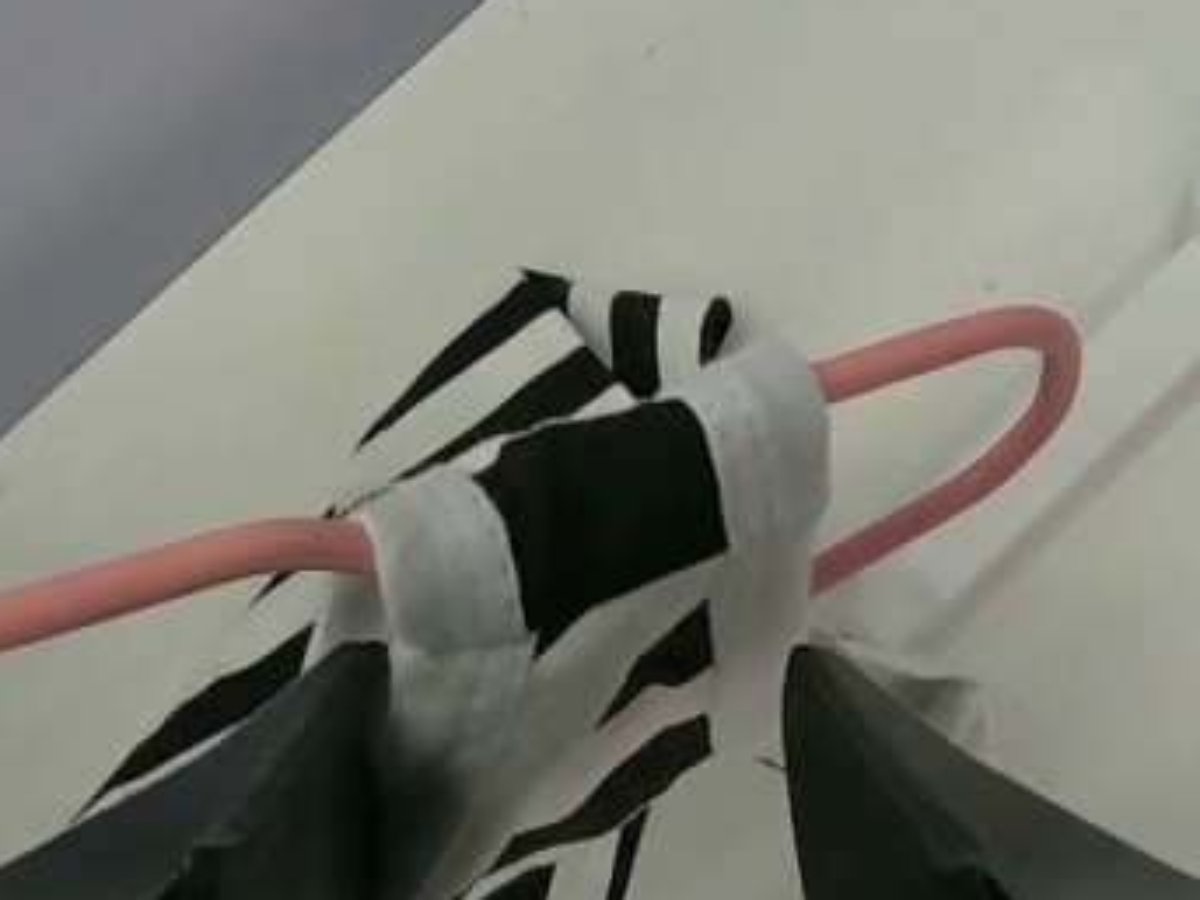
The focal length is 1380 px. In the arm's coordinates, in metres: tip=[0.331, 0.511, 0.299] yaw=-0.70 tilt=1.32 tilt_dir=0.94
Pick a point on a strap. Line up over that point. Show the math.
Strap: pixel (620, 492)
Where the gripper would land: (582, 680)
Error right in the picture ≈ 0.010 m
Error up in the picture ≈ 0.010 m
Picture right, in the arm's axes = (cos(yaw), sin(yaw)) = (cos(-0.70), sin(-0.70)) = (0.765, -0.644)
Picture up, in the arm's axes = (-sin(yaw), cos(yaw)) = (0.644, 0.765)
Move = error right * picture right + error up * picture up = 0.010 * (0.765, -0.644) + 0.010 * (0.644, 0.765) = (0.014, 0.001) m
Goal = tip + move = (0.331, 0.511) + (0.014, 0.001) = (0.345, 0.512) m
Distance to move = sqrt(0.014^2 + 0.001^2) = 0.014 m
Lined up to begin with (within 0.02 m)? 0.014 < 0.02, so yes
